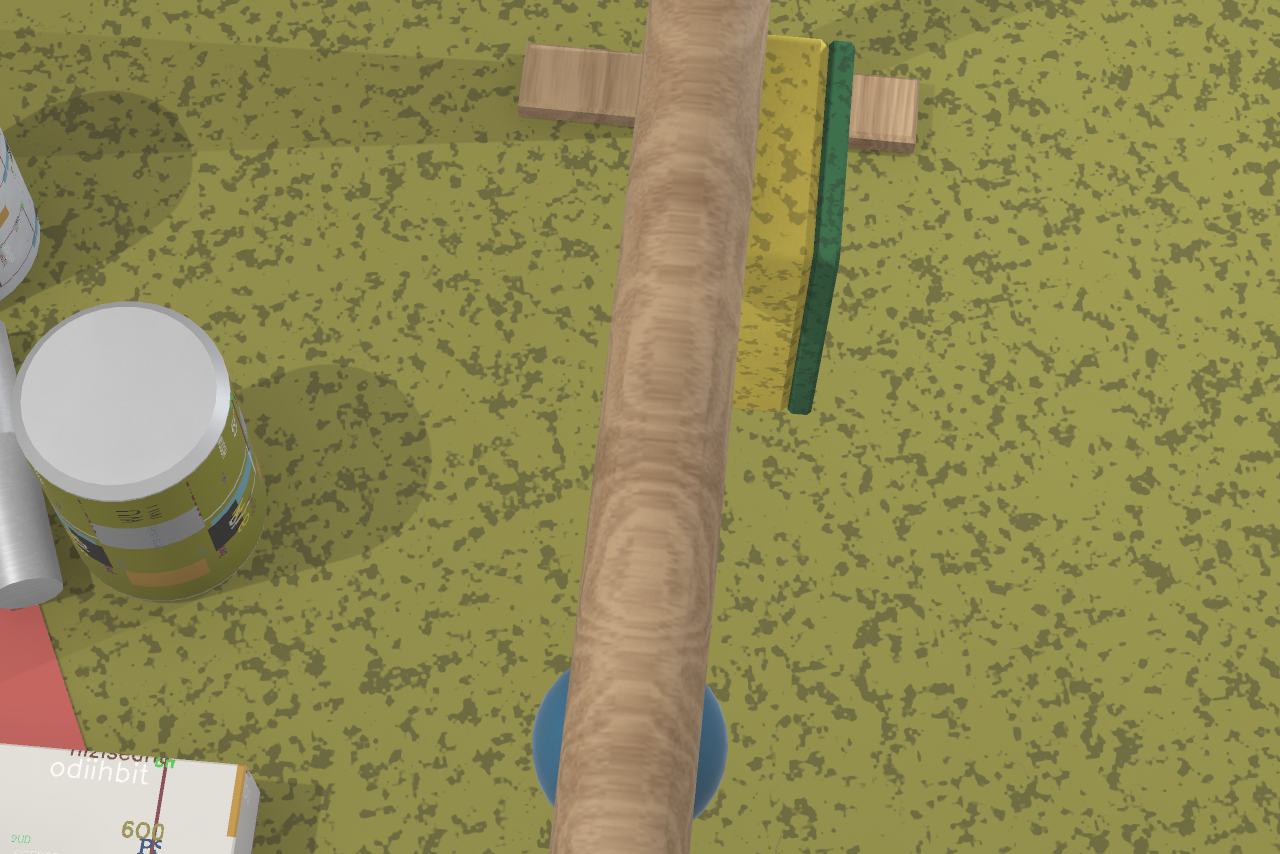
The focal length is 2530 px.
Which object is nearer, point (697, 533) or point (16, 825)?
point (697, 533)

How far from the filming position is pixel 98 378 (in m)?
0.857

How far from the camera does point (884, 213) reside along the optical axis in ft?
3.313

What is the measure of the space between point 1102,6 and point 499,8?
25.0 cm

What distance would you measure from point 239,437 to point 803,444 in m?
0.221

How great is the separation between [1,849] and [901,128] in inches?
17.40

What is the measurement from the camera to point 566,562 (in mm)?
950

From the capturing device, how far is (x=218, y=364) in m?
0.862

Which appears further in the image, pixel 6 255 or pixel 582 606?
pixel 6 255

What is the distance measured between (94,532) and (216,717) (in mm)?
91

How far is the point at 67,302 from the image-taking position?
3.247 feet

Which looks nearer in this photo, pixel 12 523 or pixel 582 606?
pixel 582 606

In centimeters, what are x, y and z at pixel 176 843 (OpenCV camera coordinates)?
(-15.8, 14.2, 86.4)

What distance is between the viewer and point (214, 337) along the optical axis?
985mm

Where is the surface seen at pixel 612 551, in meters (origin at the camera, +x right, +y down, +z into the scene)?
(-0.006, 0.025, 0.512)

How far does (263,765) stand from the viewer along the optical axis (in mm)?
918

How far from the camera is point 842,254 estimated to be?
100.2cm
